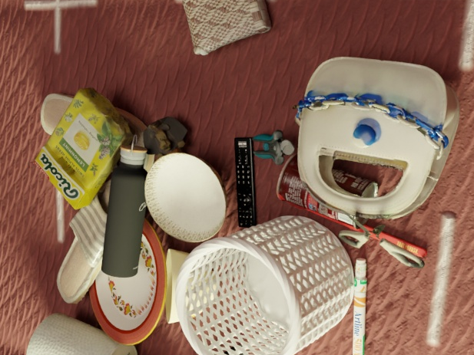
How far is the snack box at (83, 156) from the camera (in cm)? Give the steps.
Edge pixels: (111, 102), (54, 187)
Actual size ~ 17.0 cm
Apparent size = sqrt((111 - 54)**2 + (187 - 102)**2) = 102 px
Focal length ~ 700 px
Depth = focal length * actual size / apparent size = 700 * 17.0 / 102 = 116.7 cm
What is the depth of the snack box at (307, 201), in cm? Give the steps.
Edge pixels: (283, 164), (363, 191)
Actual size ~ 11.6 cm
Apparent size = sqrt((363 - 283)**2 + (191 - 164)**2) = 84 px
Depth = focal length * actual size / apparent size = 700 * 11.6 / 84 = 96.7 cm
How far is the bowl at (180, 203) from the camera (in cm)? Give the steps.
Edge pixels: (185, 153), (185, 241)
Actual size ~ 14.0 cm
Apparent size = 241 - 153 = 88 px
Depth = focal length * actual size / apparent size = 700 * 14.0 / 88 = 111.4 cm
